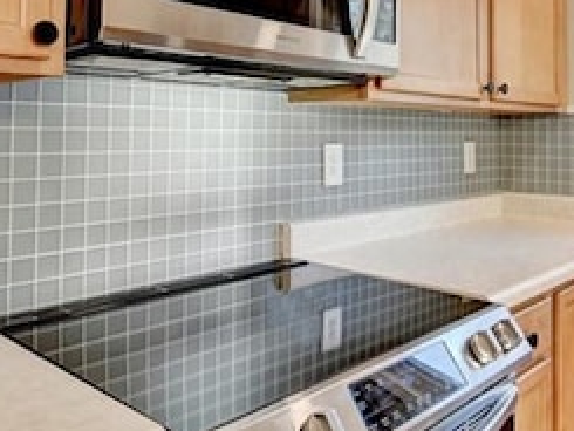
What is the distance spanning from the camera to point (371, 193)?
1.99 m

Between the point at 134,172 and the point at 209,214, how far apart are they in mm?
229

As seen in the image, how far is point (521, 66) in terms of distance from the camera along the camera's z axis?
6.68ft

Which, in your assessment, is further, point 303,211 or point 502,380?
point 303,211

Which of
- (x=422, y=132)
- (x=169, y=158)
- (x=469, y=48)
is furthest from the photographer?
(x=422, y=132)

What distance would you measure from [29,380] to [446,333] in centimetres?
68

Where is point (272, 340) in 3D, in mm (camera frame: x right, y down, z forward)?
(-15, 209, 1154)

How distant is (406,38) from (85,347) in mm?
1019

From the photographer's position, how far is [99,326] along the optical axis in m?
1.25

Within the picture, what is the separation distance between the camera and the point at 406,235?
2087 mm

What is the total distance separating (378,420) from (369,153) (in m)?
1.12

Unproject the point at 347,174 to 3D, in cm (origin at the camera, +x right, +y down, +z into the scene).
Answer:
(19, -13, 191)

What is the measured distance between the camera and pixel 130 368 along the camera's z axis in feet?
3.43

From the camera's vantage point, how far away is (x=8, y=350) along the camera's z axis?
1127mm

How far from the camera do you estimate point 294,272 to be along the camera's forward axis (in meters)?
1.64

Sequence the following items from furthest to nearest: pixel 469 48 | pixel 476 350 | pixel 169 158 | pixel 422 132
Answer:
1. pixel 422 132
2. pixel 469 48
3. pixel 169 158
4. pixel 476 350

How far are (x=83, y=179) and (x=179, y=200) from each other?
0.24 m

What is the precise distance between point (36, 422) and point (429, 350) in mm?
613

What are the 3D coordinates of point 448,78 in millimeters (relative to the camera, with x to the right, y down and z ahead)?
(466, -394, 1723)

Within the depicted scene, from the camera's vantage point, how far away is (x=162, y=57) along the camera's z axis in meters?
1.10

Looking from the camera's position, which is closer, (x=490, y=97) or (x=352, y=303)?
(x=352, y=303)

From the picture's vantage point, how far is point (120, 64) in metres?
1.18

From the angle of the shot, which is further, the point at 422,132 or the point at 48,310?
the point at 422,132
